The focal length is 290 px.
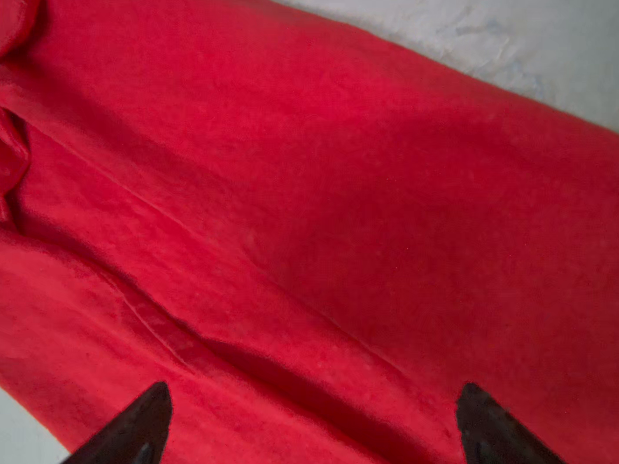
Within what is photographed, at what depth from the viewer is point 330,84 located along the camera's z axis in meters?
0.139

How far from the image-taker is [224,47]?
0.495 ft

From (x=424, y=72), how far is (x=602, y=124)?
0.072 metres

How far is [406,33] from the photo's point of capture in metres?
0.137

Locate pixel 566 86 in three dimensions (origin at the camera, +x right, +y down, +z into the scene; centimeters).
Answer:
(10.5, -5.6, 12.0)

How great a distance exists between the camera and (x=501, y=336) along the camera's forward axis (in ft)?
0.395

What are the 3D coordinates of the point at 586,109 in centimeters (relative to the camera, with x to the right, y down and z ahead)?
(11.2, -4.6, 11.8)

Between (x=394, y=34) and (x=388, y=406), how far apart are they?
160 mm

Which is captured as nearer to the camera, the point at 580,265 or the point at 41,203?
the point at 580,265

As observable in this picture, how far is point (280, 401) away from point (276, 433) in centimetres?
1.6

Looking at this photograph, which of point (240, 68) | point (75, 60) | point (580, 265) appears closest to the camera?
point (580, 265)

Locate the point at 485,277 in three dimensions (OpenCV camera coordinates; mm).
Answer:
(75, 18, 124)

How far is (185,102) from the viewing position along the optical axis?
0.520 ft

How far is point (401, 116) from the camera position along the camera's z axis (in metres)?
0.133

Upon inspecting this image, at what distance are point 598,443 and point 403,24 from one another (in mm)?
182

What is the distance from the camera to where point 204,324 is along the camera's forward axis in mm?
152

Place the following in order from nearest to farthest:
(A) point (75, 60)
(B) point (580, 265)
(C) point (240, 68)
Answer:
(B) point (580, 265), (C) point (240, 68), (A) point (75, 60)

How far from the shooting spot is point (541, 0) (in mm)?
124

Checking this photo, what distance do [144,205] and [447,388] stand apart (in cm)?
17.3

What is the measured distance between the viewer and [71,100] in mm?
171

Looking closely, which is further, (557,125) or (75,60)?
(75,60)

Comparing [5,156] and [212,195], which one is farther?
[5,156]
